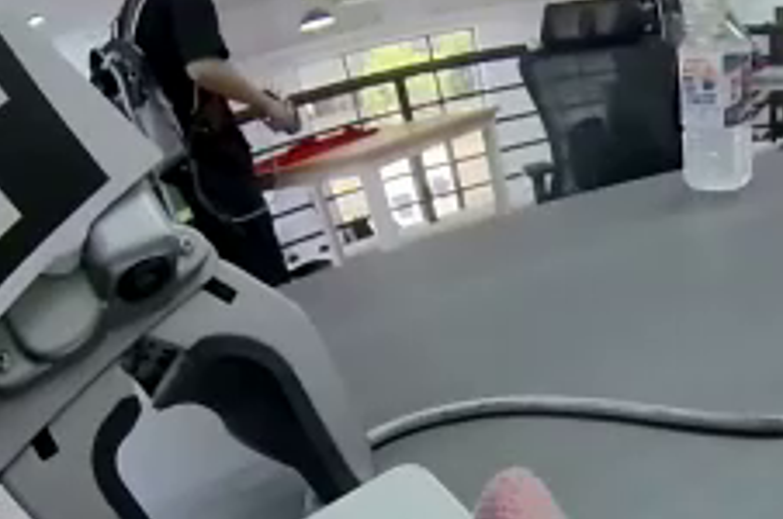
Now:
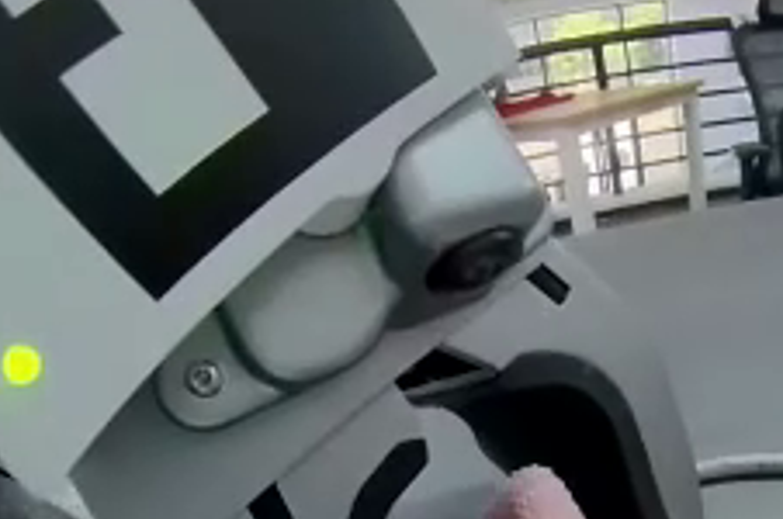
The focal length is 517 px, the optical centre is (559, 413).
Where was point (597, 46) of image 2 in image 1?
[401, 79]
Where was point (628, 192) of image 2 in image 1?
[446, 217]
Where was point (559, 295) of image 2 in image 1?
[229, 297]
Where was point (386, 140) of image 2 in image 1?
[84, 219]
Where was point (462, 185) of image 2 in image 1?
[126, 237]
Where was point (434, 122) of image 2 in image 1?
[110, 206]
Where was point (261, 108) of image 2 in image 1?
[18, 216]
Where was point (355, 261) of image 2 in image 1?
[78, 288]
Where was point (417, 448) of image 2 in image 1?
[133, 402]
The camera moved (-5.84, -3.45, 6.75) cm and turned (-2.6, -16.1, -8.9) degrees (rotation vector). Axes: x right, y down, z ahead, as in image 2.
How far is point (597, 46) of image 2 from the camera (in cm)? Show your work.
In image 1: (401, 79)
Lens distortion: too large to triangulate
Depth ≈ 256.4 cm
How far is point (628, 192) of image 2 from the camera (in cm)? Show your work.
In image 1: (446, 217)
Lens distortion: too large to triangulate
Depth ≈ 310.9 cm
